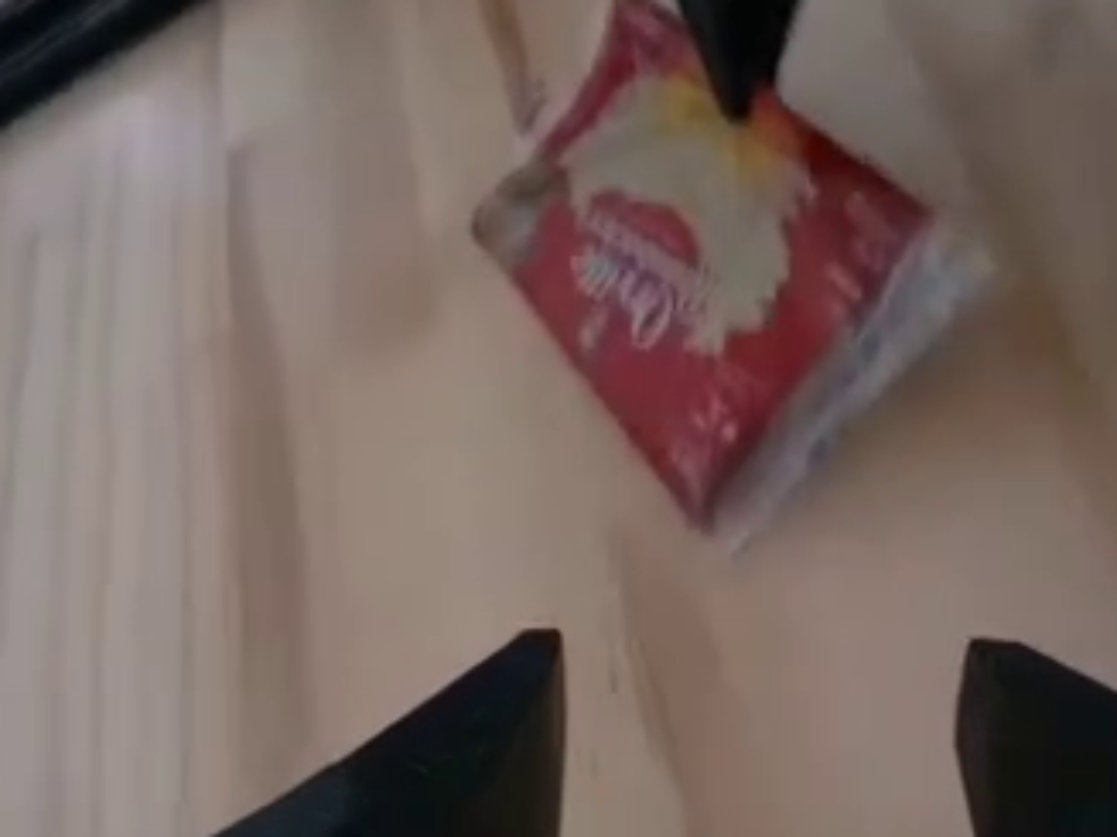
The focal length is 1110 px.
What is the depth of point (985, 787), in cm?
9.8
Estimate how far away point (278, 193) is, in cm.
45.7
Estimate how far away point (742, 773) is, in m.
0.279
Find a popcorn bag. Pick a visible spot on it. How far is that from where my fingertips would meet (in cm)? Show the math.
Where the fingertips would meet: at (783, 693), depth ≈ 11.0 cm
Popcorn bag: at (736, 271), depth ≈ 30.3 cm
Ahead = object depth - fingertip depth = 30.3 - 11.0 = 19.3 cm
Right of the fingertips ≈ 0.5 cm
Down from the fingertips ≈ -8.1 cm
Distance = sqrt(ahead^2 + right^2 + down^2) = sqrt(19.3^2 + 0.5^2 + (-8.1)^2) = 20.9 cm
